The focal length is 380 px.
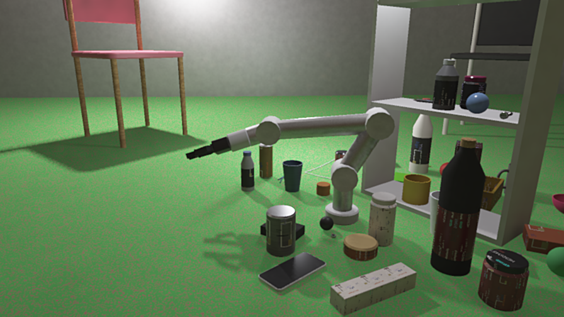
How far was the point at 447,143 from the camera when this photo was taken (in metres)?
2.06

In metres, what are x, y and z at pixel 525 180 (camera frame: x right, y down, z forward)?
(0.635, 0.056, 1.001)

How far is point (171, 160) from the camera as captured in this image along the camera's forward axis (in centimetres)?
173.1

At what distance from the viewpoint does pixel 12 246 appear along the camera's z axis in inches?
38.93

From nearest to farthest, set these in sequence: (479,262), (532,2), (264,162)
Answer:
1. (479,262)
2. (264,162)
3. (532,2)

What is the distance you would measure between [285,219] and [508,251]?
1.561 feet

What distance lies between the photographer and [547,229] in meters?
1.02

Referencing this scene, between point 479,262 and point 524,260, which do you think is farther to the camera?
point 479,262

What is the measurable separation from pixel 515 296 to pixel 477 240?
1.004ft

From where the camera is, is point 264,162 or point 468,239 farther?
point 264,162

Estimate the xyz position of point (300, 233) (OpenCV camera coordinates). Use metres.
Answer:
(0.050, 0.204, 1.043)

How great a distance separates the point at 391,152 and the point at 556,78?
1.809 feet

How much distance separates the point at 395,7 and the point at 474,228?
0.75 metres

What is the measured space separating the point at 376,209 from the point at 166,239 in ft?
1.83

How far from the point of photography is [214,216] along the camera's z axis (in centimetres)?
117.3

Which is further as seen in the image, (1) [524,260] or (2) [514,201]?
(2) [514,201]

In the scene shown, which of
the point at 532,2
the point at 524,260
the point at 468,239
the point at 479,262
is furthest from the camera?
the point at 532,2

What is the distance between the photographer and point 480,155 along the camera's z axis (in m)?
1.08

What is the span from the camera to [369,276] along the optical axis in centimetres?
80.5

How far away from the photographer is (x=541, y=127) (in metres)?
0.98

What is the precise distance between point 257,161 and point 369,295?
1021mm

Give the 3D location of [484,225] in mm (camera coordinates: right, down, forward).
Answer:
(574, 190, 1091)

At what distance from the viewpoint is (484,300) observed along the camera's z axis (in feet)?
2.56
